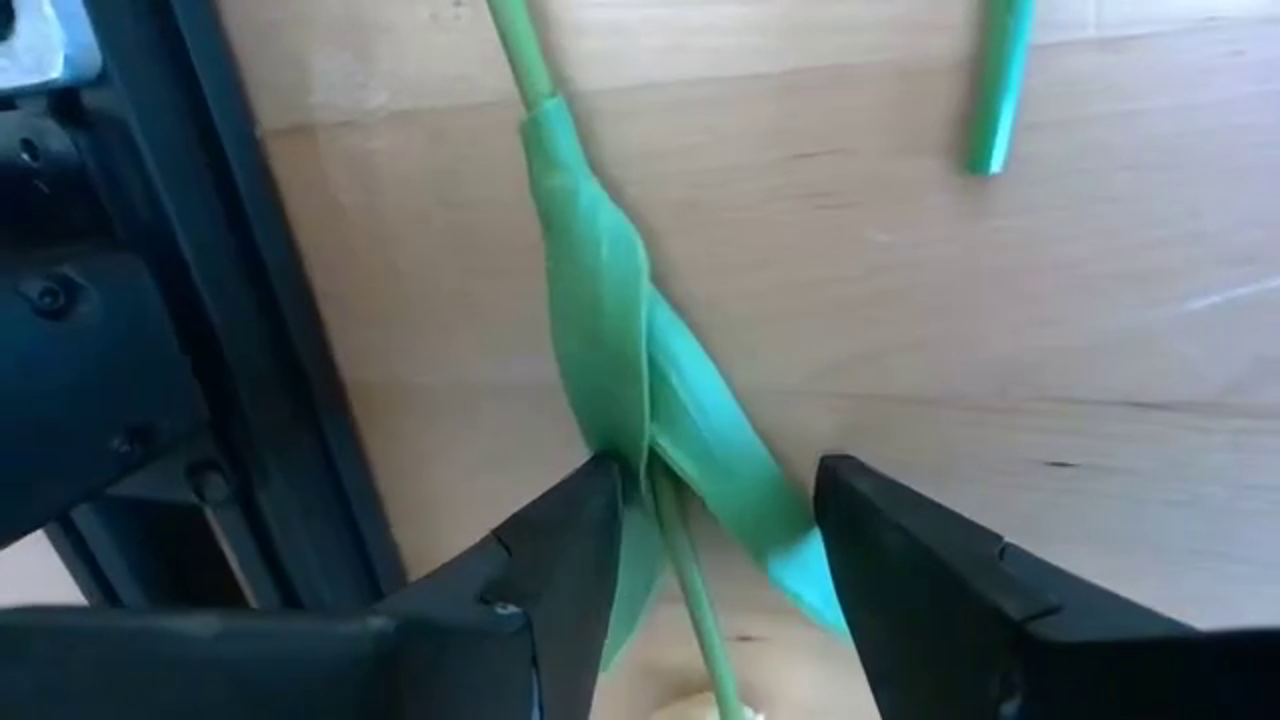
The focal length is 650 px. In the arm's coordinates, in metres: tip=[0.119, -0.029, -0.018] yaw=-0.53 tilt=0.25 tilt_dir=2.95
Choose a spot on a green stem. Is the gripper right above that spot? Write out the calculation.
Green stem: at (683, 551)
Spot straight below the gripper: (705, 479)
Offset right in the picture ≈ -0.004 m
Offset up in the picture ≈ -0.017 m
Picture right, in the arm's axes = (cos(yaw), sin(yaw)) = (cos(-0.53), sin(-0.53)) = (0.863, -0.506)
Picture up, in the arm's axes = (-sin(yaw), cos(yaw)) = (0.506, 0.863)
Move = offset right * picture right + offset up * picture up = -0.004 * (0.863, -0.506) + (-0.017) * (0.506, 0.863) = (-0.012, -0.013) m
Target = tip + move = (0.119, -0.029) + (-0.012, -0.013) = (0.107, -0.042) m
Distance to move = sqrt((-0.012)^2 + (-0.013)^2) = 0.018 m
Lined up (within 0.02 m)? 0.018 < 0.02, so yes
